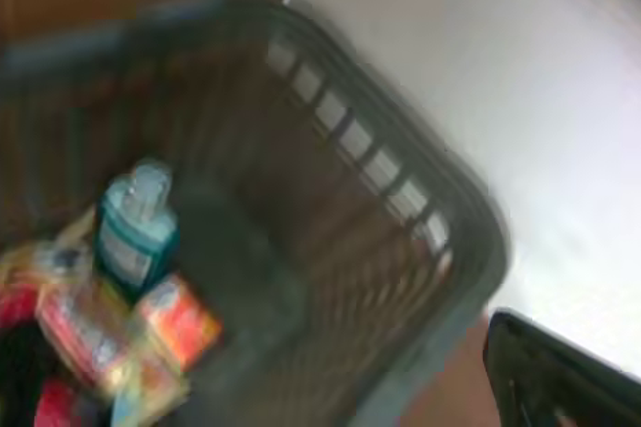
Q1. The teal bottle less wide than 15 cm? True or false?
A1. true

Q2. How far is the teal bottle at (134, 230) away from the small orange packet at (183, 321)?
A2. approximately 12.4 cm

